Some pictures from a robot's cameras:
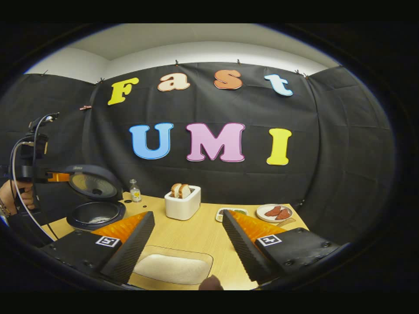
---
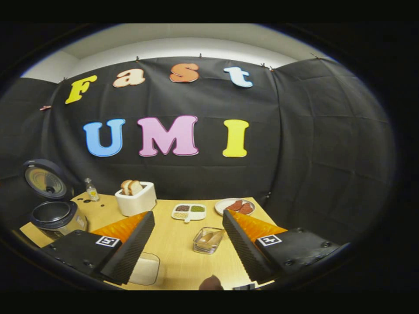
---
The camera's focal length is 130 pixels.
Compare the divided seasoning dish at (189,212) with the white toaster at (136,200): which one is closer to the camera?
The white toaster.
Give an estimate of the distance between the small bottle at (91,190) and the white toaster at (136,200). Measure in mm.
395 mm.
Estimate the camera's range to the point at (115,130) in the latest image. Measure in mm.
612 mm.
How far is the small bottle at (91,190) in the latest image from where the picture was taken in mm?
506 mm.
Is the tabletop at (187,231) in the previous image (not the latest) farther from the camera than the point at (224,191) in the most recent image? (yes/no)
No.
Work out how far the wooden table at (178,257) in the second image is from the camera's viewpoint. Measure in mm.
275 mm.
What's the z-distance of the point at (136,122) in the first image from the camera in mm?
754 mm.
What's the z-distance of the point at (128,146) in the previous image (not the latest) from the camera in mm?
792 mm.
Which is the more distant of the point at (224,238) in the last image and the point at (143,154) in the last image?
The point at (143,154) in the last image.
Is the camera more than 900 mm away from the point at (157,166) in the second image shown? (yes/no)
No.
